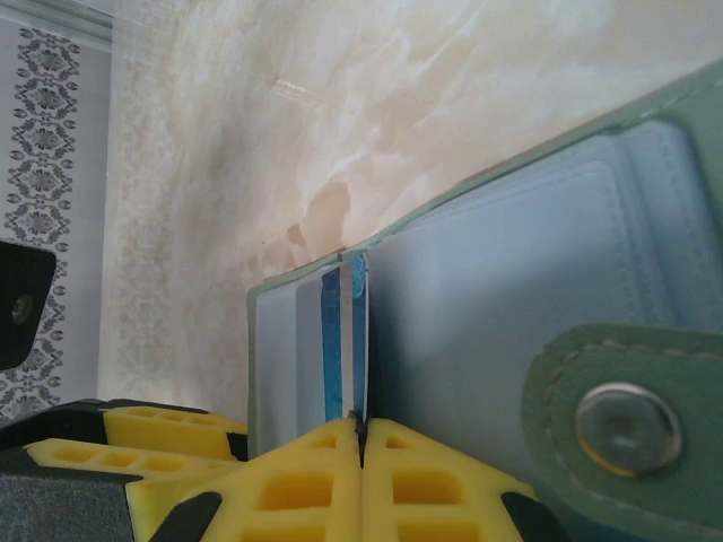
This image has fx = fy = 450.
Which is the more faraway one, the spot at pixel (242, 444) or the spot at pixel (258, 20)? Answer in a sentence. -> In this photo, of the spot at pixel (242, 444) and the spot at pixel (258, 20), the more distant one is the spot at pixel (258, 20).
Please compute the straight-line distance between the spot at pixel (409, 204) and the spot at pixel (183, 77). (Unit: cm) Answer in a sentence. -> The actual distance between the spot at pixel (409, 204) and the spot at pixel (183, 77) is close to 25.3 cm.
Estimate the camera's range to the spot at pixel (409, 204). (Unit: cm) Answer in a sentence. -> From where the picture was taken, the spot at pixel (409, 204) is about 11.4 cm away.
